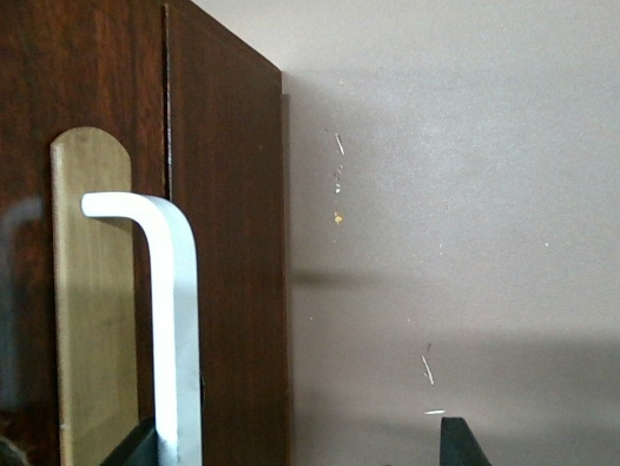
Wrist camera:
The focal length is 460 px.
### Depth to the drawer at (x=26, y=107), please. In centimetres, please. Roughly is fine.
~13 centimetres

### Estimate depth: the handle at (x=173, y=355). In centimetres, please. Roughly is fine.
~13 centimetres

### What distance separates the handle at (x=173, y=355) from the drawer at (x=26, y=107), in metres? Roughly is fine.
~0.08 metres

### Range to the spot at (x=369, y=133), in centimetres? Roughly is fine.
~27 centimetres

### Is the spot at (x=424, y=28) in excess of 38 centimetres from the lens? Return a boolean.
false

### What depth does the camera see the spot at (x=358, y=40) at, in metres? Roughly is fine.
~0.27 metres

